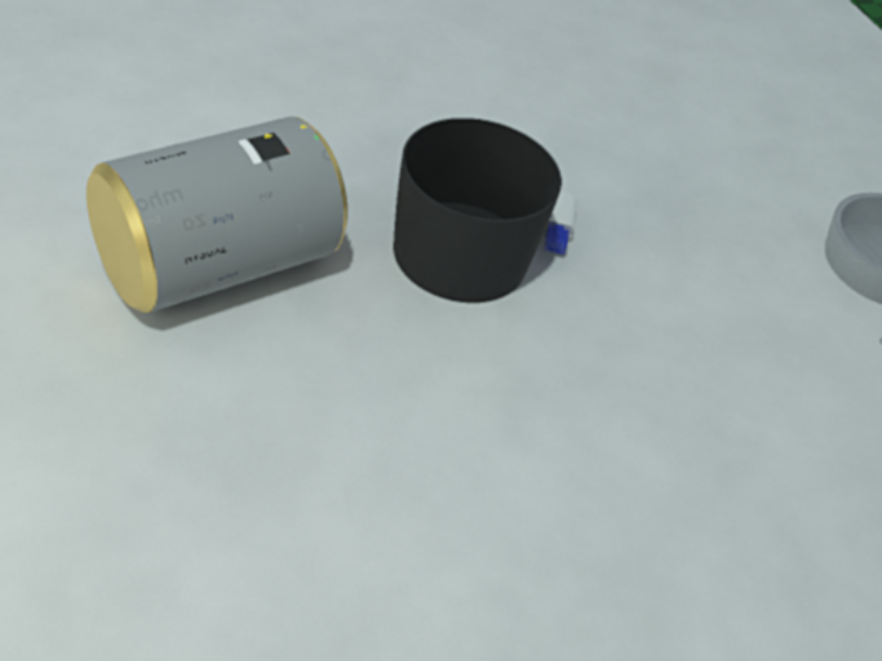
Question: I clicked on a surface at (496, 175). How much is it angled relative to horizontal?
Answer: Roughly 86 degrees

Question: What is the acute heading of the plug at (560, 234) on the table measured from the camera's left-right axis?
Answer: Roughly 81 degrees

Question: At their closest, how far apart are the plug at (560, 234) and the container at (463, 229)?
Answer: Roughly 0.4 inches

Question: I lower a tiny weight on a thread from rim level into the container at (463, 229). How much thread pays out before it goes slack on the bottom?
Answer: Roughly 2.2 inches

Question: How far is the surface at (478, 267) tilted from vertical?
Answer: Roughly 4 degrees

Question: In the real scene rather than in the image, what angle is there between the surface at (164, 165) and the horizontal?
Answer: Roughly 2 degrees

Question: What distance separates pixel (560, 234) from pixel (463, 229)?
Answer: Roughly 3.7 inches

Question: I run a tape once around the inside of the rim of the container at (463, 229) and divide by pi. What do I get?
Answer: Roughly 3.2 inches

